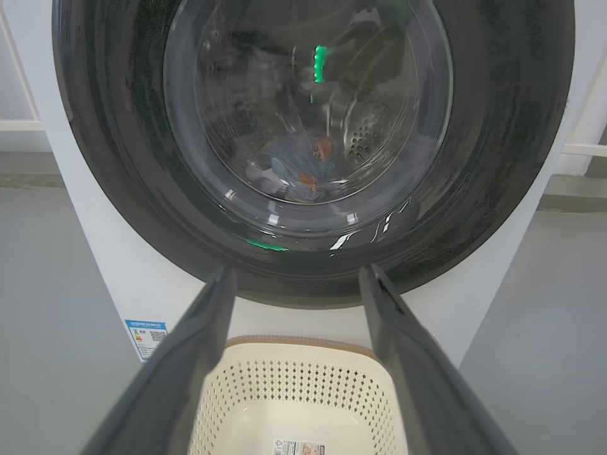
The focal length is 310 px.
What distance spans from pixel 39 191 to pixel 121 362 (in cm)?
86.6

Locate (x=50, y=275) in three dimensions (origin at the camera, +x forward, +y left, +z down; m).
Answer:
(0.713, 0.596, 0.115)

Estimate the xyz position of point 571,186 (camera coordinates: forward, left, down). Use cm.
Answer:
(109.4, -99.8, -15.1)

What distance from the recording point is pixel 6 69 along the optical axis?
3.047ft

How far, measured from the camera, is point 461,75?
0.27 metres

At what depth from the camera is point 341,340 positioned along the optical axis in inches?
19.03

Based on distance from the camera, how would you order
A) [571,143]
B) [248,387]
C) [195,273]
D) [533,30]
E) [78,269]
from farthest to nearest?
1. [571,143]
2. [78,269]
3. [248,387]
4. [195,273]
5. [533,30]

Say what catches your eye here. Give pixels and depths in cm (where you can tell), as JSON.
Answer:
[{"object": "clothes", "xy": [298, 167]}, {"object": "washing machine door", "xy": [112, 157], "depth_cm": 30.0}]

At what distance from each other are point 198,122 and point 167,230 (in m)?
0.13

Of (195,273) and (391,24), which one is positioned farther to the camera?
(195,273)

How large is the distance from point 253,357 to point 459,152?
0.39 metres

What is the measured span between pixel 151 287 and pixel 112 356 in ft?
0.77

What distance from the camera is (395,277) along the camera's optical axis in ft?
1.16

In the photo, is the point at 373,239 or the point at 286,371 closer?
the point at 373,239

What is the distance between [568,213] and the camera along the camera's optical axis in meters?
1.07

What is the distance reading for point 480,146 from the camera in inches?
11.23

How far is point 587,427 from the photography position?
449mm

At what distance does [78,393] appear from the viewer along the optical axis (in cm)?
49.8
